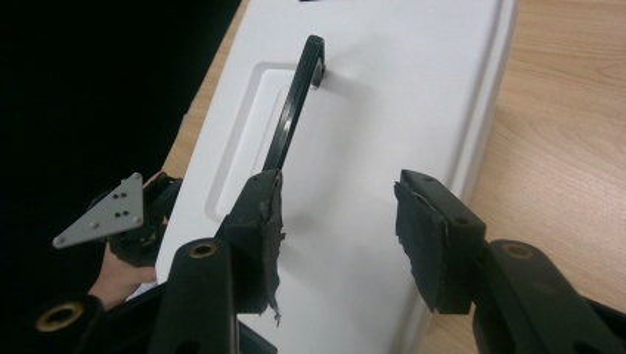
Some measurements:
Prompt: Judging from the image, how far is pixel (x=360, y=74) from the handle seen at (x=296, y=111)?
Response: 49 mm

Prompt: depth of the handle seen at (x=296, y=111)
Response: 154 mm

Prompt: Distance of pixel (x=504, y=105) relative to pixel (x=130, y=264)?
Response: 396 mm

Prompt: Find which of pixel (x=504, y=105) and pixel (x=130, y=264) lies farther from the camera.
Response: pixel (x=130, y=264)

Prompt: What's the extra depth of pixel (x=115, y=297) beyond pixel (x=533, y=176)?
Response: 125 mm

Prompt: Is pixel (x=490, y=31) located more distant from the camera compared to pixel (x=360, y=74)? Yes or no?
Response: no

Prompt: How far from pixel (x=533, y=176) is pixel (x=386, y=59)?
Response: 160 mm

